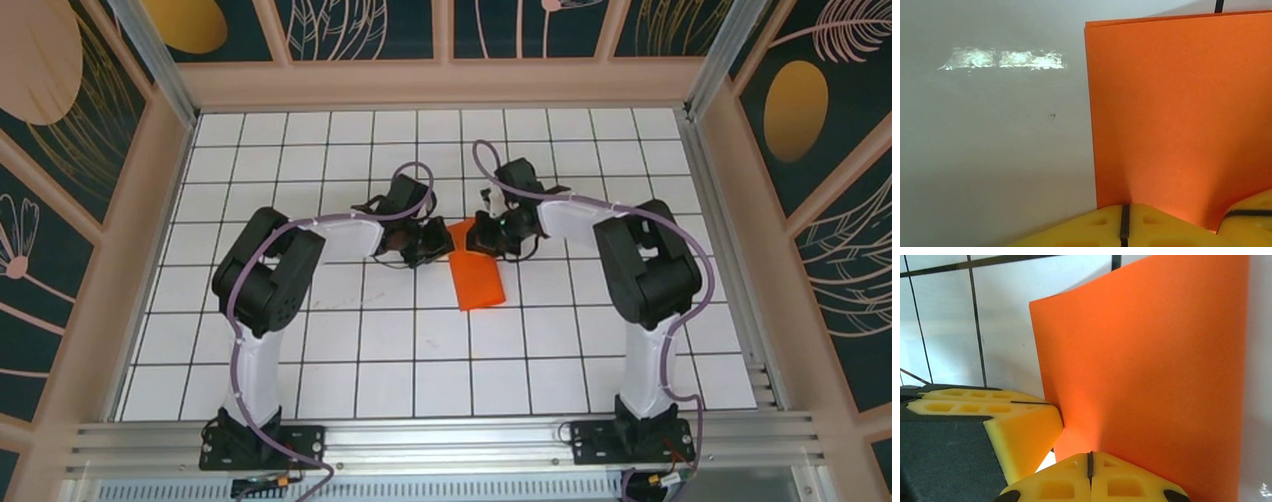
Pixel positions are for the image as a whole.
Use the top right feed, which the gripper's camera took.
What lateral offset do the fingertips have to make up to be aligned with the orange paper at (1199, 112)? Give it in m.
Close to 0.023 metres to the right.
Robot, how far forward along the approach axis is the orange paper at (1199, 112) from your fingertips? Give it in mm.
Still 17 millimetres.
